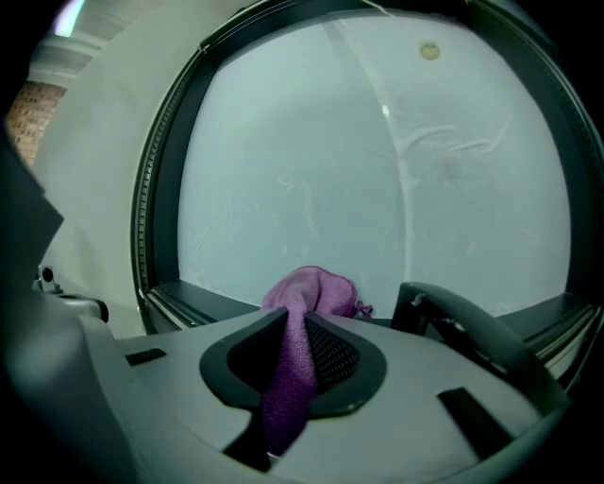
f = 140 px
What distance separates the surface at (244, 246) from the camera (inches)? A rough figure will do. Digits only.

7

depth of the surface at (298, 274)
Use inches. A rough figure will do. Digits only.

5

Taking 2 in as the threshold, is the cloth at (310, 286) beyond it from the camera? Reply YES or NO.

YES

The surface at (273, 240) to the cloth at (310, 286), how far (inches)? A rough figure will do. Digits only.

3

For this image, determine the depth of the surface at (408, 267). Use inches. A rough figure will do. Digits only.

5

Ranking the surface at (273, 240) and the surface at (409, 272) by distance from the camera, which comes out farther?

surface at (273, 240)

